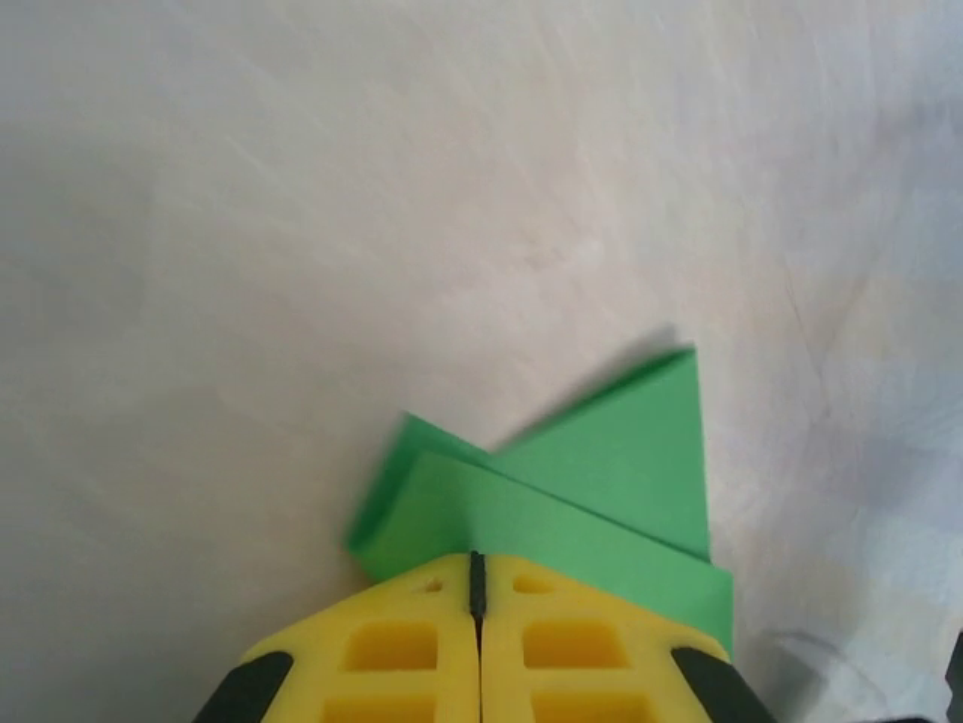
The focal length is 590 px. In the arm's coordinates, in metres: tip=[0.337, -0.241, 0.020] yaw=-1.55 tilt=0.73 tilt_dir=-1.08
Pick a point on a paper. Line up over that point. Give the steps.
Paper: at (602, 467)
Where the gripper would land: (466, 579)
Error right in the image: about 0.030 m
Error up in the image: about 0.013 m
Image right, in the arm's axes = (cos(yaw), sin(yaw)) = (cos(-1.55), sin(-1.55)) = (0.021, -1.000)
Image up, in the arm's axes = (-sin(yaw), cos(yaw)) = (1.000, 0.021)
Move = error right * image right + error up * image up = 0.030 * (0.021, -1.000) + 0.013 * (1.000, 0.021) = (0.014, -0.030) m
New position = tip + move = (0.337, -0.241) + (0.014, -0.030) = (0.351, -0.271) m
Length of the move = sqrt(0.014^2 + (-0.030)^2) = 0.033 m
Lined up before the move (within 0.02 m)? 0.033 >= 0.02, so no
